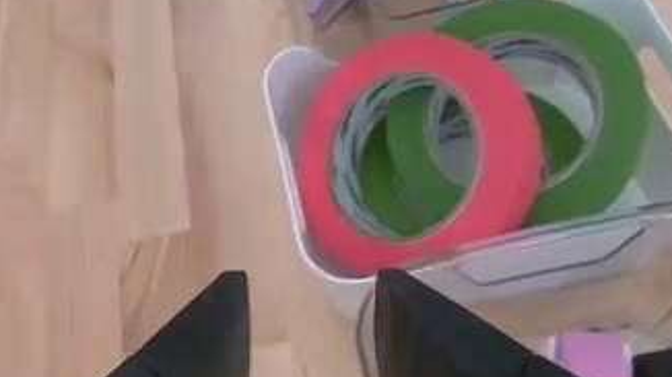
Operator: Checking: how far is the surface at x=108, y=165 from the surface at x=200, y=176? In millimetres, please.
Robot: About 65 millimetres.
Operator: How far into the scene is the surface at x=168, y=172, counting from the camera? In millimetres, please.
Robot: Approximately 418 millimetres.
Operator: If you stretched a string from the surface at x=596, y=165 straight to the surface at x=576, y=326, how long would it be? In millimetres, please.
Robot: About 88 millimetres.
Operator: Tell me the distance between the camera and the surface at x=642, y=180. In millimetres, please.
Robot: 359 millimetres from the camera.
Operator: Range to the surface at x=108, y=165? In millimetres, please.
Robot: The camera is 424 millimetres from the surface at x=108, y=165.
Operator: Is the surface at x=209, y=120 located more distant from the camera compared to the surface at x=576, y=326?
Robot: Yes
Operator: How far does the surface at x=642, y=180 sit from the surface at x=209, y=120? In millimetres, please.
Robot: Looks like 253 millimetres.
